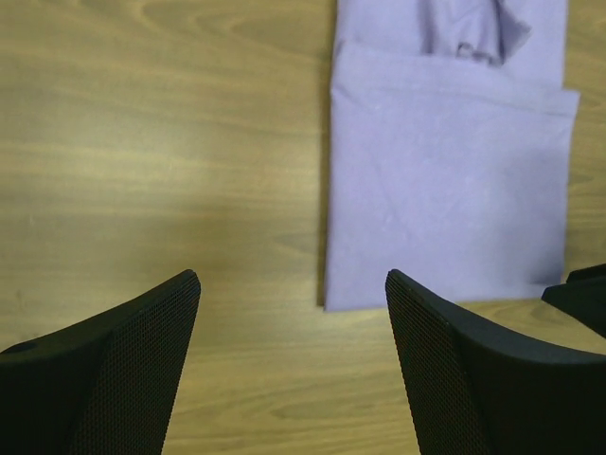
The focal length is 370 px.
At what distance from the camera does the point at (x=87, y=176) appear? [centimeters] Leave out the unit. 23.4
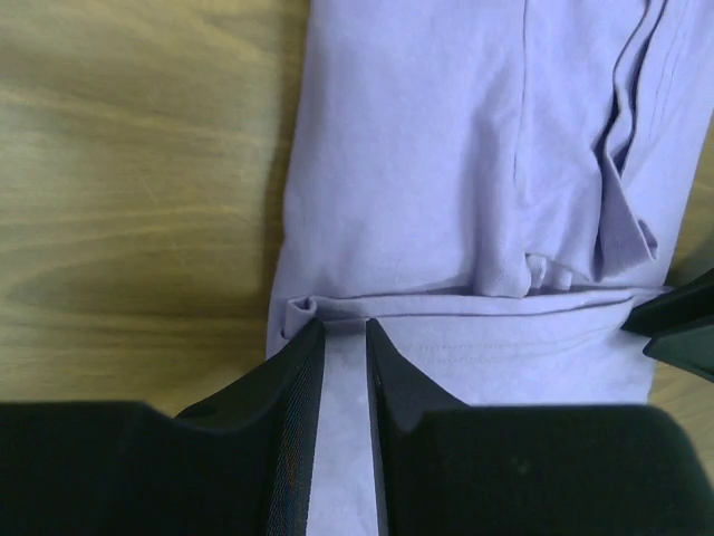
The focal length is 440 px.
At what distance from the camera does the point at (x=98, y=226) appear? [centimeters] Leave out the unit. 11.6
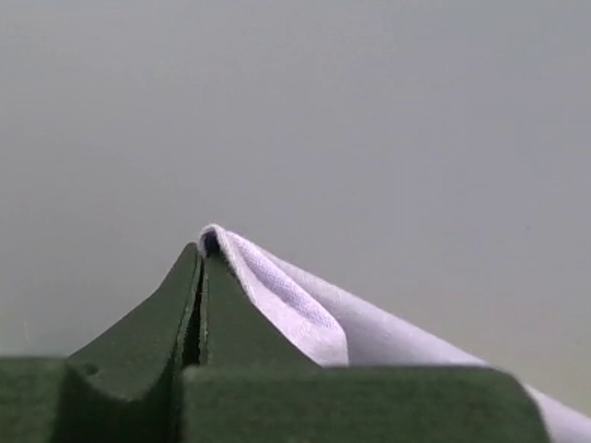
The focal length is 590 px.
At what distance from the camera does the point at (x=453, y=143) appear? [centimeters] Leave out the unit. 64.4
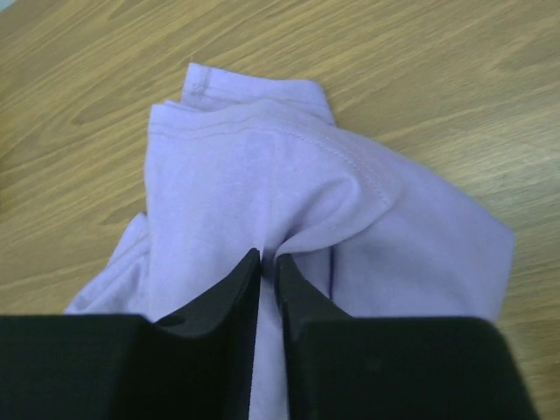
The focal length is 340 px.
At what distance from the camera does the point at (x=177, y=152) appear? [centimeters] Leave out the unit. 20.4
